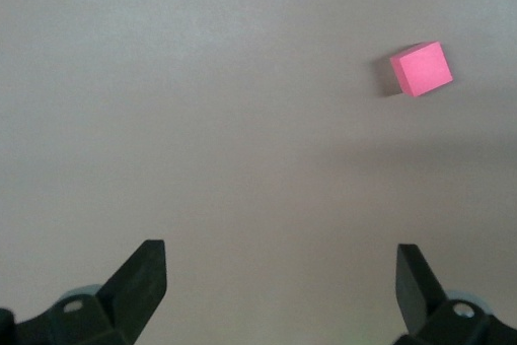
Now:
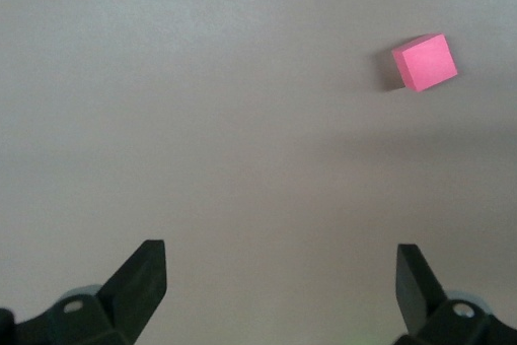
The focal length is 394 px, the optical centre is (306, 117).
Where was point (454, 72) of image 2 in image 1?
[449, 78]
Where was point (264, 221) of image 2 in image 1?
[265, 223]
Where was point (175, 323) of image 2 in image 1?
[178, 324]
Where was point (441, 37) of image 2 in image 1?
[437, 44]
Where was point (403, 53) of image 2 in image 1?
[401, 60]
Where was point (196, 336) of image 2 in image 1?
[198, 338]
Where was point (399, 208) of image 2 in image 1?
[398, 211]
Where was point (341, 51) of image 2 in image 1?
[341, 58]
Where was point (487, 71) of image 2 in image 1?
[481, 78]
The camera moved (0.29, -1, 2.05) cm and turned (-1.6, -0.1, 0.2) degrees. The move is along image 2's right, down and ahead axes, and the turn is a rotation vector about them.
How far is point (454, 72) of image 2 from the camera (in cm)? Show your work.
In image 1: (449, 78)
Lens distortion: small
Corrected for the turn = (449, 78) rotated by (1.6, 0.1, -0.2) degrees = (450, 66)
Disparity in y = 66 - 72 = -6 px, too small to triangulate
Estimated depth ≈ 52.2 cm
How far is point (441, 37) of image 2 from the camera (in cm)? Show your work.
In image 1: (437, 44)
Lens distortion: small
Corrected for the turn = (437, 44) rotated by (1.6, 0.1, -0.2) degrees = (438, 32)
Disparity in y = 32 - 37 = -5 px, too small to triangulate
Estimated depth ≈ 51.3 cm
